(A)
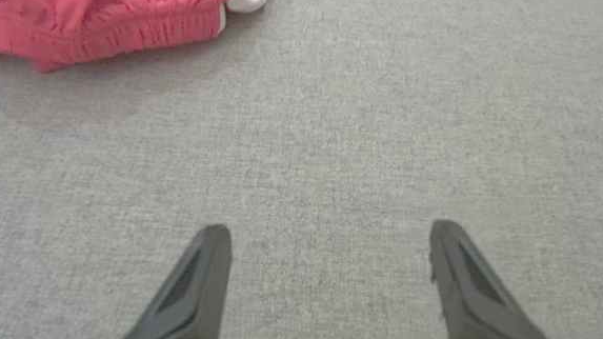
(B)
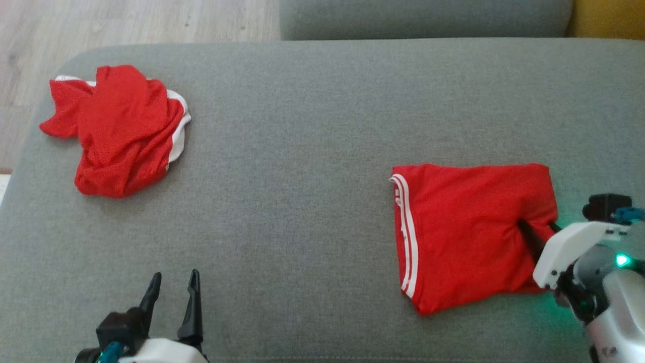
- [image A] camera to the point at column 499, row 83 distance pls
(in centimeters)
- It's roughly 24.4 centimeters from the lens.
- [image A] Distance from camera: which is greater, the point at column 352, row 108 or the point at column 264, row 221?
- the point at column 352, row 108
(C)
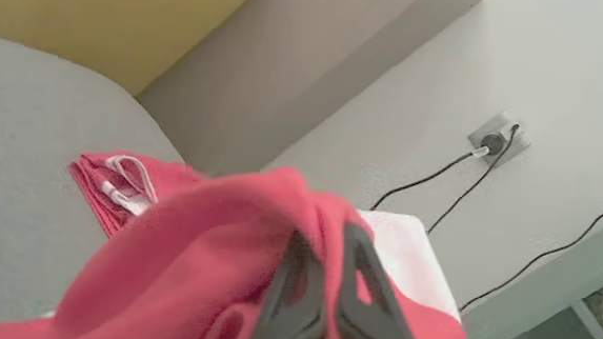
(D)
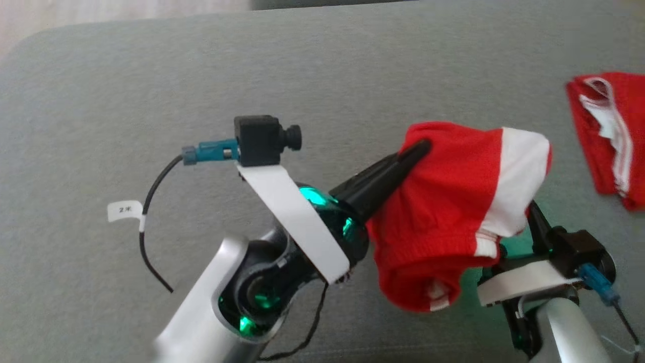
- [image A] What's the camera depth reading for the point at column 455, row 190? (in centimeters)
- That's 19.5 centimeters.
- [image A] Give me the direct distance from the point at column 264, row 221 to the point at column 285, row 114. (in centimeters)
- Looks like 5.7 centimeters.
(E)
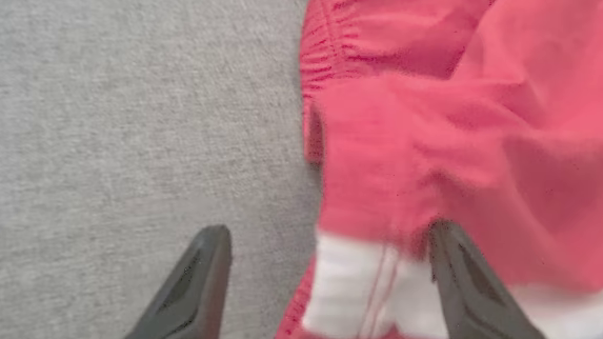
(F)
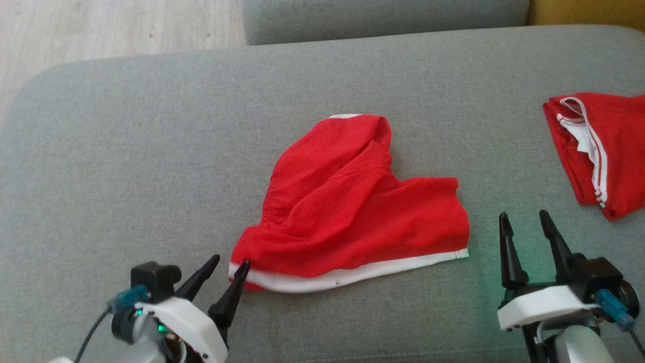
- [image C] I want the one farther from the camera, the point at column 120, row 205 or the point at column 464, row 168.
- The point at column 464, row 168, I'd say.
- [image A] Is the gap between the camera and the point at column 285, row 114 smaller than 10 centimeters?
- No
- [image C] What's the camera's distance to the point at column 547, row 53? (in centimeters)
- Depth: 94.5 centimeters.
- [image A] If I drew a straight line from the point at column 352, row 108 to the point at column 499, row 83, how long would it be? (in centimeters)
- My estimate is 7.7 centimeters.
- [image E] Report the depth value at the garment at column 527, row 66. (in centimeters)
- Maybe 16.7 centimeters.
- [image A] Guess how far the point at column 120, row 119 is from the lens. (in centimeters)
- Maybe 21.4 centimeters.
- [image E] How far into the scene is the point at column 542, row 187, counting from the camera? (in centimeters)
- The camera is 14.8 centimeters from the point at column 542, row 187.
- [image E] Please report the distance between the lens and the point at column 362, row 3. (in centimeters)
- I'd say 17.7 centimeters.
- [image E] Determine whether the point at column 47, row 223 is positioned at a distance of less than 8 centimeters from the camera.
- No
